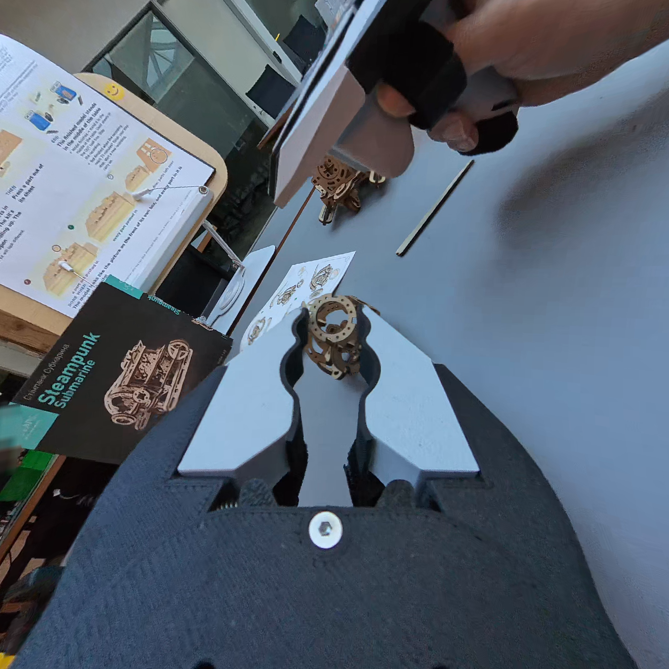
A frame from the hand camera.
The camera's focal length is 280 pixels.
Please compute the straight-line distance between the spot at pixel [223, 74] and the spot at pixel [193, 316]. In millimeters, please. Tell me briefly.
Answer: Around 4461 millimetres.
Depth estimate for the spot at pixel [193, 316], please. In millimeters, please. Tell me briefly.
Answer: Somewhere near 1268 millimetres.
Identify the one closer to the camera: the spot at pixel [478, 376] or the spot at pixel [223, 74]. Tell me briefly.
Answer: The spot at pixel [478, 376] is in front.
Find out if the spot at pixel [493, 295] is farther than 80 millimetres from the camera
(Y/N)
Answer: Y
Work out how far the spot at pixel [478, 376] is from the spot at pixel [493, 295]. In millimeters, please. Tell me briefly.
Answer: Close to 50 millimetres.
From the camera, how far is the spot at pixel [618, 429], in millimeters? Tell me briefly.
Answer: I'd estimate 100 millimetres.
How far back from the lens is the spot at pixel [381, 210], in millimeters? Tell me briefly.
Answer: Roughly 301 millimetres from the viewpoint.
